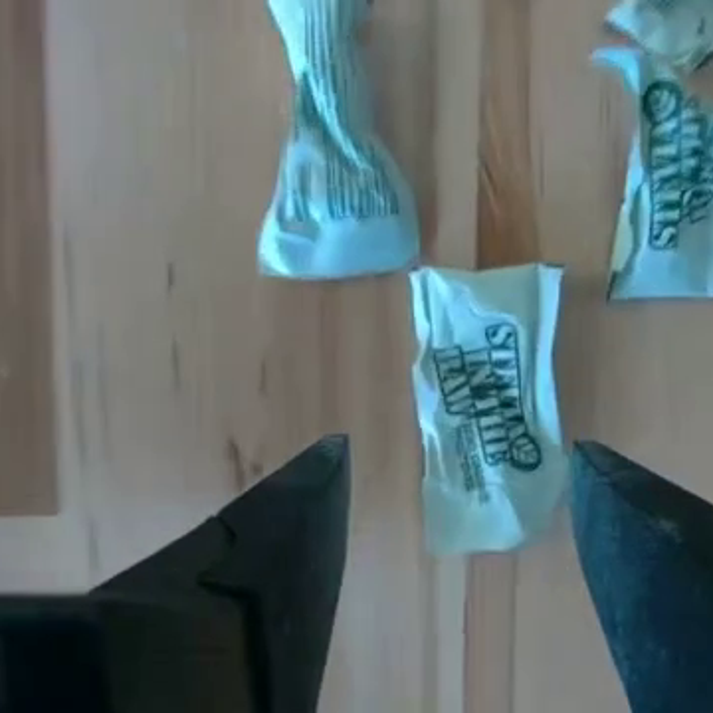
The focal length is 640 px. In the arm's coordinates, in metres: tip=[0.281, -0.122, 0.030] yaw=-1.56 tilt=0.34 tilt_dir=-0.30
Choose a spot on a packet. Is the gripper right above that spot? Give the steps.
Packet: at (496, 464)
Where the gripper would land: (445, 449)
Error right in the picture ≈ 0.011 m
Error up in the picture ≈ -0.003 m
Picture right, in the arm's axes = (cos(yaw), sin(yaw)) = (cos(-1.56), sin(-1.56)) = (0.011, -1.000)
Picture up, in the arm's axes = (-sin(yaw), cos(yaw)) = (1.000, 0.011)
Move = error right · picture right + error up · picture up = 0.011 · (0.011, -1.000) + (-0.003) · (1.000, 0.011) = (-0.003, -0.011) m
Goal = tip + move = (0.281, -0.122) + (-0.003, -0.011) = (0.278, -0.133) m
Length of the move = √((-0.003)² + (-0.011)²) = 0.011 m
Lined up (within 0.02 m)? 0.011 < 0.02, so yes
